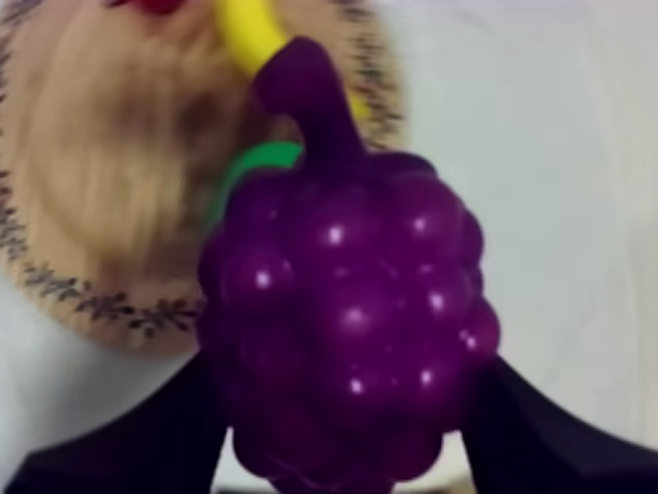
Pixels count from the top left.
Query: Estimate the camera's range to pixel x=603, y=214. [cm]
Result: 41.9 centimetres
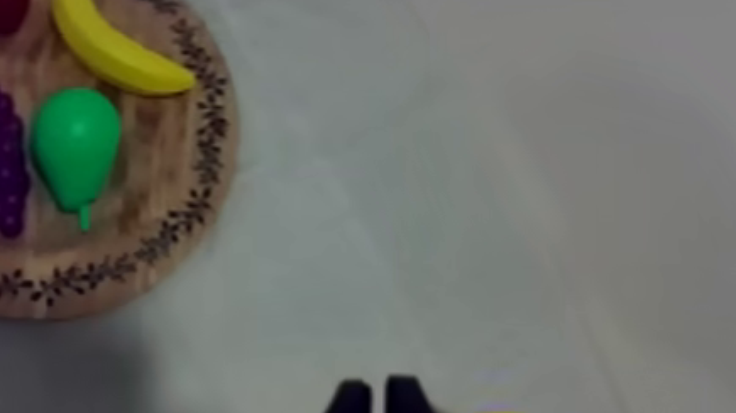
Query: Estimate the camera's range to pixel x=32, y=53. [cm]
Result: 44.0 centimetres
